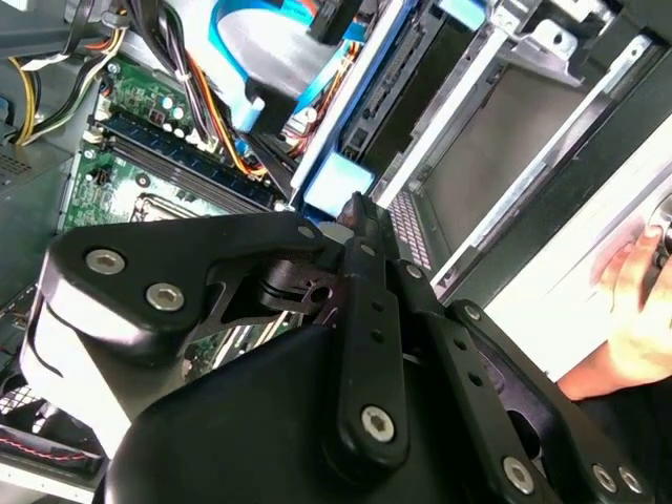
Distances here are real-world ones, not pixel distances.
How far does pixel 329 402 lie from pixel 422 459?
2.0cm

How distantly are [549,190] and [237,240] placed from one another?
128 mm

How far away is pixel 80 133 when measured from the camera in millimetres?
328

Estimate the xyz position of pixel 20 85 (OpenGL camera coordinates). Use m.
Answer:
(-0.235, 0.123, -0.307)

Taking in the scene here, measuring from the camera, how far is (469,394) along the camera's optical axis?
0.079 metres

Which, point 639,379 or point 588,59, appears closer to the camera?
point 588,59

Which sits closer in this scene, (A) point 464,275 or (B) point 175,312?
(B) point 175,312

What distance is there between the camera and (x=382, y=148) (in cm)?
17.8

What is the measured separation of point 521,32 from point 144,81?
10.03 inches

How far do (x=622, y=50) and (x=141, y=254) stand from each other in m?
0.165

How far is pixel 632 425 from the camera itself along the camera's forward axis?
483 mm

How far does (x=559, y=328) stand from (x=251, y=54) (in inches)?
15.17

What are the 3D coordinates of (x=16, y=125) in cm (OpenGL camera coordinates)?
(-24.9, 9.7, -32.1)

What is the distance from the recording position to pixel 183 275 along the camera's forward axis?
77mm

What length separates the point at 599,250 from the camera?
37.5 centimetres

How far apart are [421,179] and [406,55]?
18.5 cm

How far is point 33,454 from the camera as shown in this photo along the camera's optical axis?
0.919ft

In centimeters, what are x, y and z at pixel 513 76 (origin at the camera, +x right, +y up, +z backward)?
(11.6, 11.2, -26.6)

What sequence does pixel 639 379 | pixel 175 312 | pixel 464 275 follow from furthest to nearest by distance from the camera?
pixel 639 379, pixel 464 275, pixel 175 312

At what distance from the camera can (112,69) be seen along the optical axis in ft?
0.953

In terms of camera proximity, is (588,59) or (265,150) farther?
(265,150)

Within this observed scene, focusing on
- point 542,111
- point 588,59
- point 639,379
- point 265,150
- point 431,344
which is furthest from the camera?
point 639,379

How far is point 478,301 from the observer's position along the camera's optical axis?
0.190 meters
